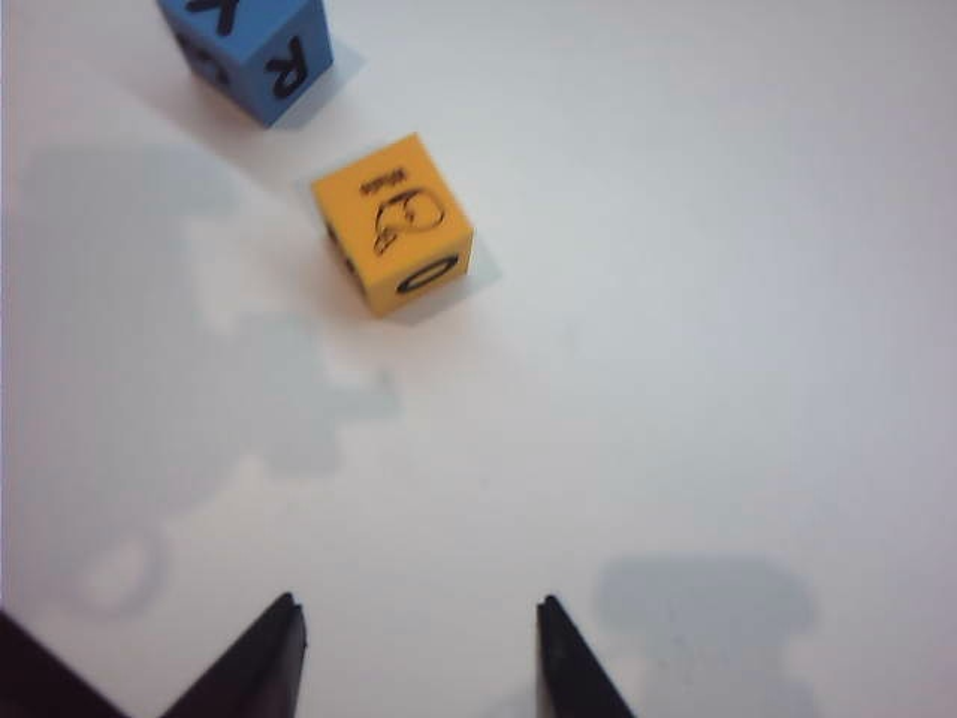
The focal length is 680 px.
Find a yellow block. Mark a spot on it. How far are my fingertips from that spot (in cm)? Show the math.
Where the fingertips would meet: pixel (423, 621), depth ≈ 9.6 cm
Yellow block: pixel (392, 225), depth ≈ 27.5 cm
Ahead = object depth − fingertip depth = 27.5 − 9.6 = 17.9 cm
Right of the fingertips ≈ -2.9 cm
Down from the fingertips ≈ -9.1 cm
Straight-line distance = √(ahead² + right² + down²) = √(17.9² + (-2.9)² + (-9.1)²) = 20.3 cm
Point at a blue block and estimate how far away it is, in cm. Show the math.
Location: (256, 51)
Edges: (189, 63), (334, 63)
Size in pixels = 334 − 189 = 145 px
True size ≈ 6.7 cm
Distance = focal length × true size ÷ size in pixels = 680 × 6.7 ÷ 145 = 31.4 cm
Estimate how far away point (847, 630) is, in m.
0.302
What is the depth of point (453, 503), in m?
0.301
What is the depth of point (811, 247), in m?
0.341
